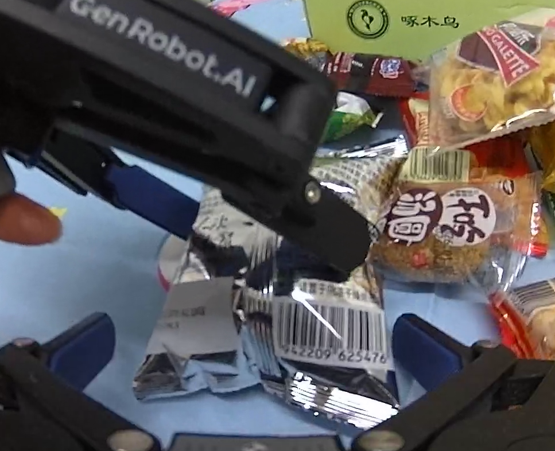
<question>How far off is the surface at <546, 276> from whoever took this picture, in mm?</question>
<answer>158 mm from the camera.</answer>
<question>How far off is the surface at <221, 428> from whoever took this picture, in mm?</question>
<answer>144 mm from the camera.</answer>
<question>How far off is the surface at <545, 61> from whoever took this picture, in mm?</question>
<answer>142 mm from the camera.</answer>
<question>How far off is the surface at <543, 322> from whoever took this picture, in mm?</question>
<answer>124 mm from the camera.</answer>
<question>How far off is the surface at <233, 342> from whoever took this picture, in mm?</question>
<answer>133 mm from the camera.</answer>
